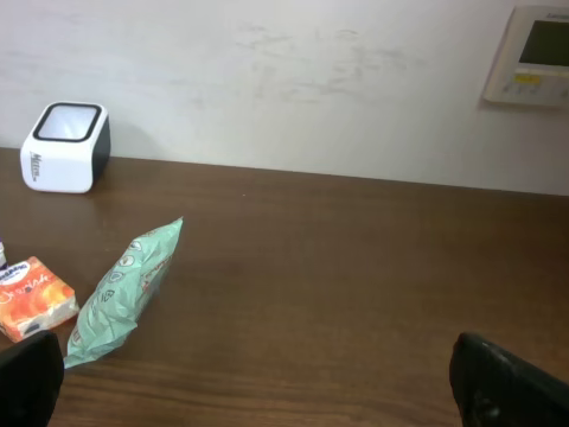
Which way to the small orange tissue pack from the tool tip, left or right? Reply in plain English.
Left, no doubt.
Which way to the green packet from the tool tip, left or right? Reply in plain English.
Left, no doubt.
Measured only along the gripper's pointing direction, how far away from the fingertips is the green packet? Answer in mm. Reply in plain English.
140 mm along the approach axis.
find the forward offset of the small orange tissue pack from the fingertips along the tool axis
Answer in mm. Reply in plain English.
171 mm more.
